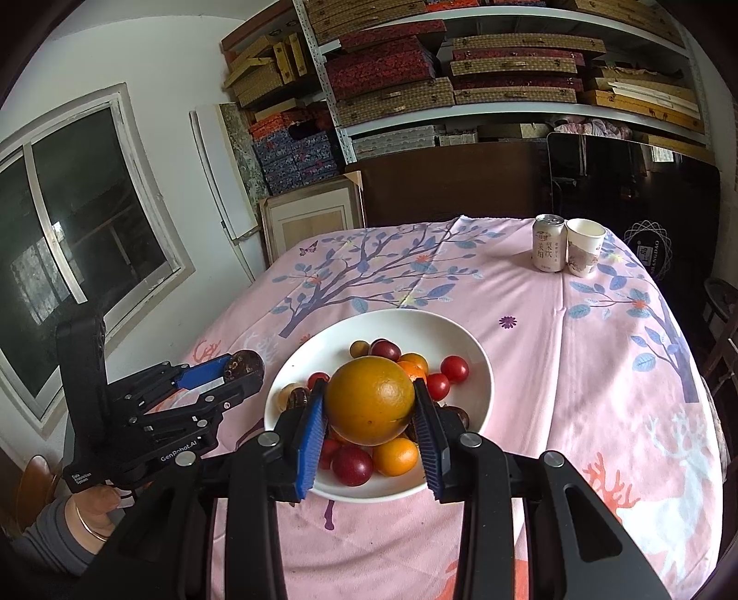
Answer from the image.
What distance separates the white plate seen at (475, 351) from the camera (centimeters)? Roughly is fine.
30 cm
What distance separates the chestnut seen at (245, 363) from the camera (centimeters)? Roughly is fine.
21 cm
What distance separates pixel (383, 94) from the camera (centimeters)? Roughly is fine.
96 cm
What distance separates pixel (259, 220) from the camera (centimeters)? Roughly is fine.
159 cm
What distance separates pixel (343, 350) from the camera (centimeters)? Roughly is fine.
39 cm
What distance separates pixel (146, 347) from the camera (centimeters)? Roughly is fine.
100 cm
